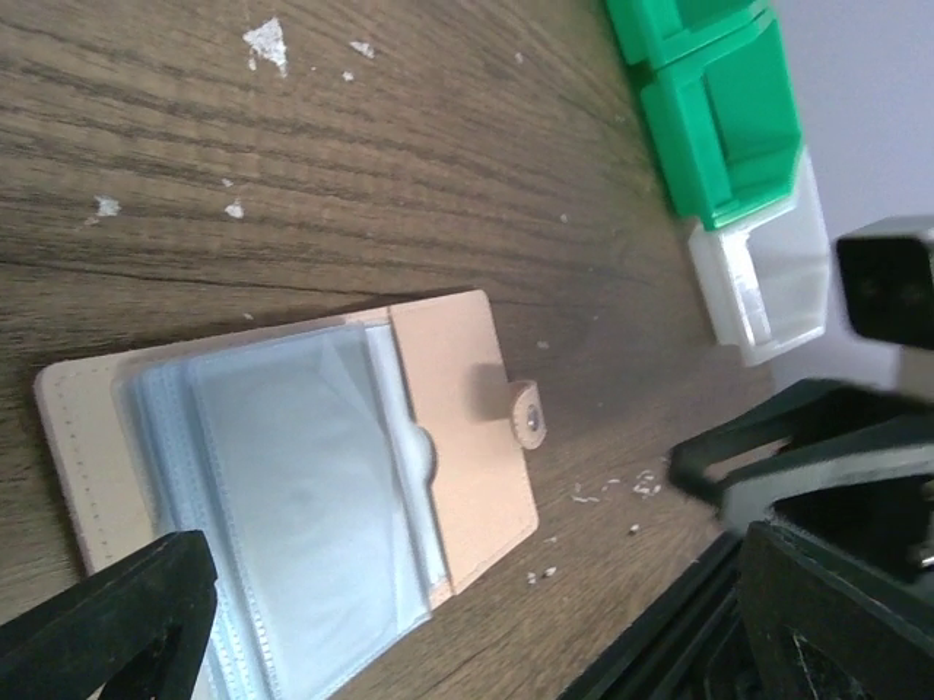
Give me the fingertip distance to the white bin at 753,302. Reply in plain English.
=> Measured from the fingertips, the white bin at 753,302 is 16.5 in away.
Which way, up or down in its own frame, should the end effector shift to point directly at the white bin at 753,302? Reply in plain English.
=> In the gripper frame, pointing straight at the white bin at 753,302 requires the gripper to move down.
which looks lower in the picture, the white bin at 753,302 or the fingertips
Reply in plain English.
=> The fingertips are lower in the picture.
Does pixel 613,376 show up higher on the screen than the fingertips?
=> Yes.
